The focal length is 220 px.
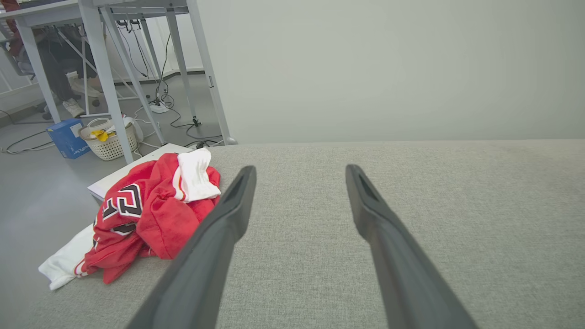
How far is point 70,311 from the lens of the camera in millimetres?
199

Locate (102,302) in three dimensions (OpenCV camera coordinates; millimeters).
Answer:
(-186, 142, 205)

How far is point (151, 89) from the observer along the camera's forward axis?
2.040 meters

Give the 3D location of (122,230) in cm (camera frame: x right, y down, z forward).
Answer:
(-17.5, 7.5, 22.2)

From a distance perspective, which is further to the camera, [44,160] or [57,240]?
[44,160]

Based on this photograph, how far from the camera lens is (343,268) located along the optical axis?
0.215 m

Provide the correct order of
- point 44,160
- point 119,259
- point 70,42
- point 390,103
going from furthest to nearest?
1. point 70,42
2. point 44,160
3. point 390,103
4. point 119,259

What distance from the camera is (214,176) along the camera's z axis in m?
0.333

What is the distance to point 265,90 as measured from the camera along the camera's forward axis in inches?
24.18

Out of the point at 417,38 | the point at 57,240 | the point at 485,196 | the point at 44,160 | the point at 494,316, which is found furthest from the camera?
the point at 44,160

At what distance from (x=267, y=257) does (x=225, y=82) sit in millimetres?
524

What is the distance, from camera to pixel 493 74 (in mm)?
508

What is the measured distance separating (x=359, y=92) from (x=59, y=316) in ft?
2.101

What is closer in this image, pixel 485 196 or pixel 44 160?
pixel 485 196

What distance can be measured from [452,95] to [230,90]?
1.911ft

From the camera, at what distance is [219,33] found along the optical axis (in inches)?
21.71

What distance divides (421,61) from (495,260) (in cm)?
46.2

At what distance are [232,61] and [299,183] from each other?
1.397 feet

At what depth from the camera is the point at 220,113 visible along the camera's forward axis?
2.213ft

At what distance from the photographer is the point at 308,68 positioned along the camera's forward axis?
56.6 cm

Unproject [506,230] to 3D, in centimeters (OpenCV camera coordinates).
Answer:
(23.1, 8.0, 23.1)

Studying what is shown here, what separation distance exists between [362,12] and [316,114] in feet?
0.856

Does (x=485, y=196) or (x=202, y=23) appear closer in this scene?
(x=485, y=196)
